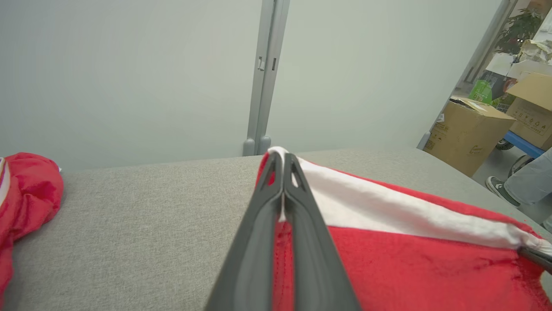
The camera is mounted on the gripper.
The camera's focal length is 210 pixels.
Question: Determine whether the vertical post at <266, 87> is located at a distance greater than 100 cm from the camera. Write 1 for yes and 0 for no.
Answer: 0

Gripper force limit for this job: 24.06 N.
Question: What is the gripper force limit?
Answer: 24.06 N

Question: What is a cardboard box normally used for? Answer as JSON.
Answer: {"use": "storing or shipping items"}

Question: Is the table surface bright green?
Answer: No, it's grey.

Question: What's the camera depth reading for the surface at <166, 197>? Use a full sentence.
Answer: Seen from the camera, the surface at <166, 197> lies at a depth of 26.9 cm.

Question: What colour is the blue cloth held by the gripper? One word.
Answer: Red

